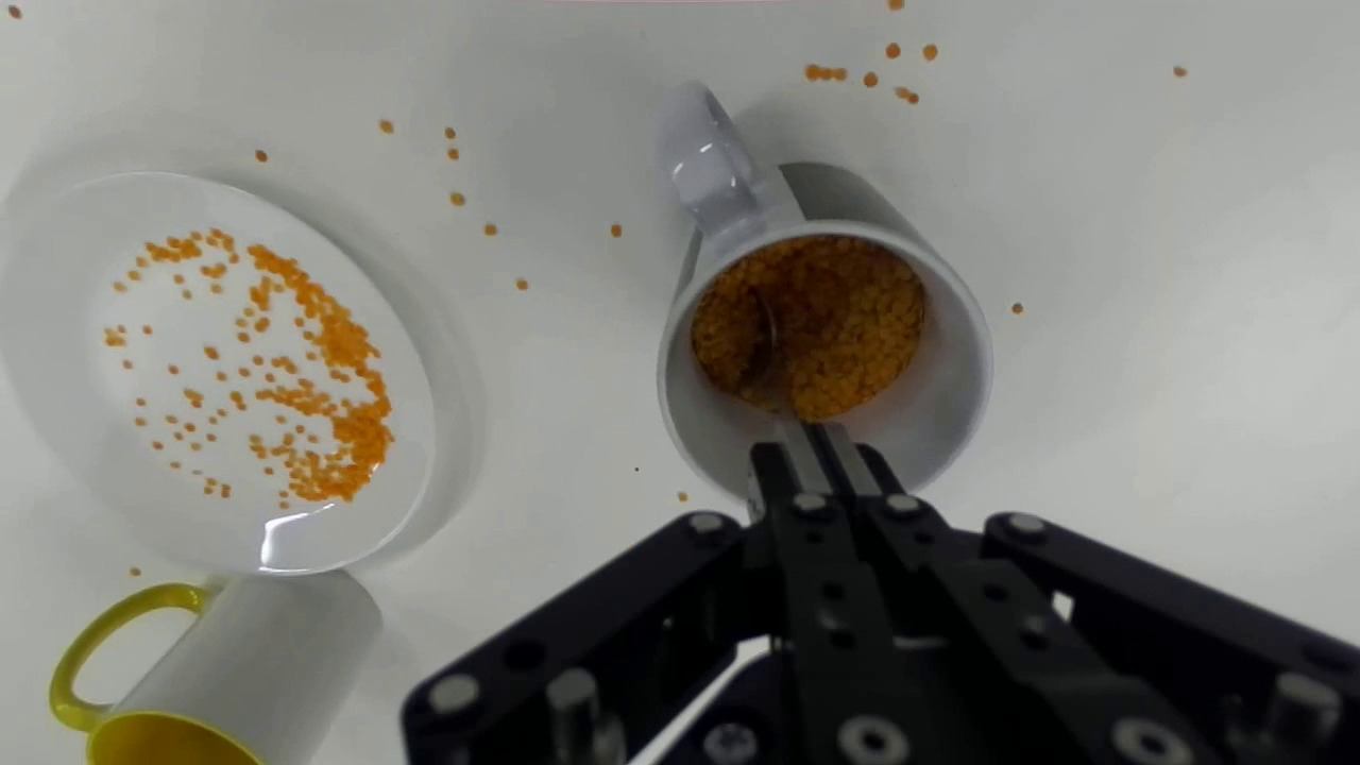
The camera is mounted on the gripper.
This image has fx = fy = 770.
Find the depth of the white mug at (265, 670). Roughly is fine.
13in
